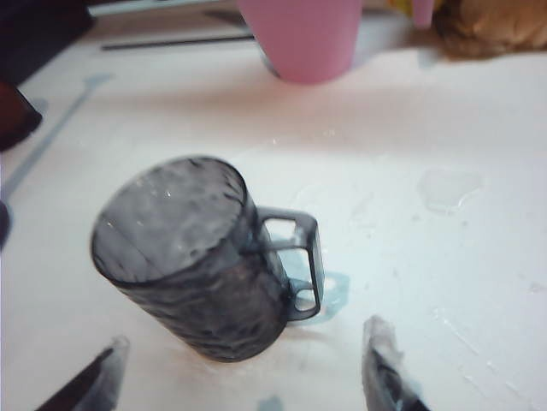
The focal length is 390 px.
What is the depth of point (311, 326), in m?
0.225
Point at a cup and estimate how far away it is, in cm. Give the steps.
Pixel: (181, 241)
Endpoints: (124, 186), (301, 319)
Size in pixels = sqrt((301 - 124)^2 + (319 - 186)^2) = 221 px
Real size ≈ 12.4 cm
Depth = focal length * real size / size in pixels = 390 * 12.4 / 221 = 21.9 cm
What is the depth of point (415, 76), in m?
0.360
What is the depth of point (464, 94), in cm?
32.5
